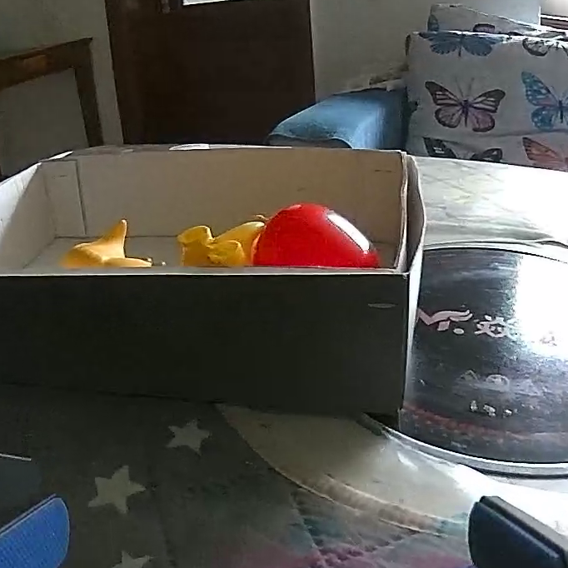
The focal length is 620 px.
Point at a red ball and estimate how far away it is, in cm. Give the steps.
Location: (307, 236)
Endpoints: (260, 235), (366, 236)
Span in the image = sqrt((366 - 260)**2 + (236 - 235)**2) = 106 px
Actual span ~ 4.7 cm
Distance = focal length * actual span / span in the image = 620 * 4.7 / 106 = 27.5 cm
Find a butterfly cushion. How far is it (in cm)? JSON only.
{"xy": [497, 97], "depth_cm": 145.4}
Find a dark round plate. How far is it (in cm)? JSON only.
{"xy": [548, 364], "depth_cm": 30.0}
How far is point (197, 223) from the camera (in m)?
0.439
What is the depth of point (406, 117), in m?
1.608
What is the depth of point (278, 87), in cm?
223.1
